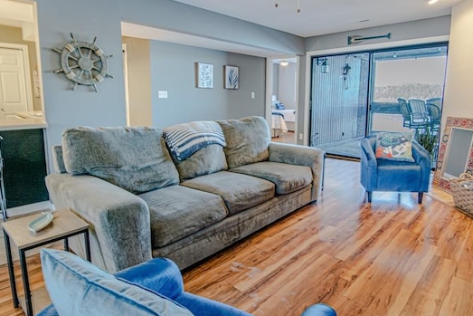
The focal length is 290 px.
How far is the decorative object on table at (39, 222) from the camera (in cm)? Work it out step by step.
Endpoints: (30, 230), (53, 212)
Real span ≈ 16.2 cm
Span in the image = √((53 - 30)² + (230 - 212)²) = 29 px
Distance from the camera = focal length · real span / span in the image = 290 · 16.2 / 29 = 162.0 cm
